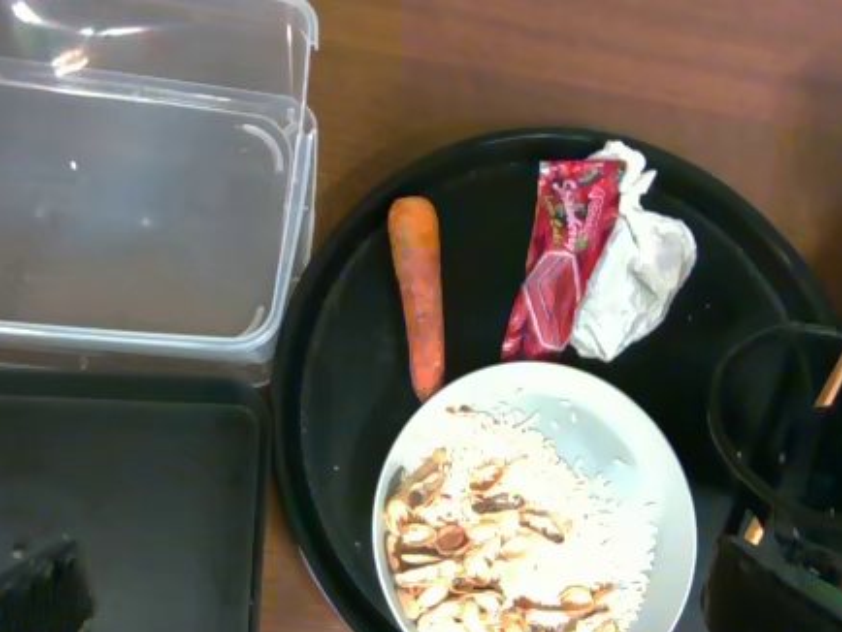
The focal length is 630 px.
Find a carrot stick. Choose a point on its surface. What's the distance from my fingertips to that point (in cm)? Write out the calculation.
Where the fingertips would meet: at (396, 574), depth ≈ 9.5 cm
Carrot stick: at (416, 291), depth ≈ 37.3 cm
Forward = object depth - fingertip depth = 37.3 - 9.5 = 27.8 cm
Right of the fingertips ≈ 0.9 cm
Down from the fingertips ≈ -6.9 cm
Straight-line distance = sqrt(forward^2 + right^2 + down^2) = sqrt(27.8^2 + 0.9^2 + (-6.9)^2) = 28.7 cm
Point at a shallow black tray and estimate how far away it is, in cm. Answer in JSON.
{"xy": [14, 485], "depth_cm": 34.4}
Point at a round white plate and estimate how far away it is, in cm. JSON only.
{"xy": [645, 458], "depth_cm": 37.6}
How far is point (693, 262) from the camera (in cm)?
41.0
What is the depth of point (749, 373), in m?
0.410
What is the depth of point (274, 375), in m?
0.361
